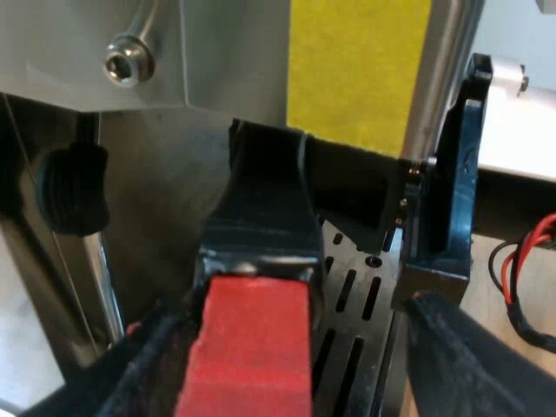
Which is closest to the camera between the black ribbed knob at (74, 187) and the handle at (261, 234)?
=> handle
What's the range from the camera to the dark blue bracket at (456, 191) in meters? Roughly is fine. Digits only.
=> 0.17
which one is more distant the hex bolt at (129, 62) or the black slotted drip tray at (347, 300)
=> black slotted drip tray
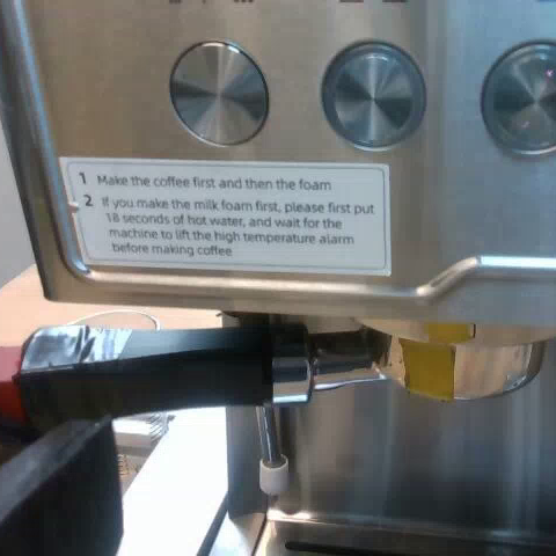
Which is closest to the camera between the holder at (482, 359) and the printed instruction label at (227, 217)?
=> printed instruction label
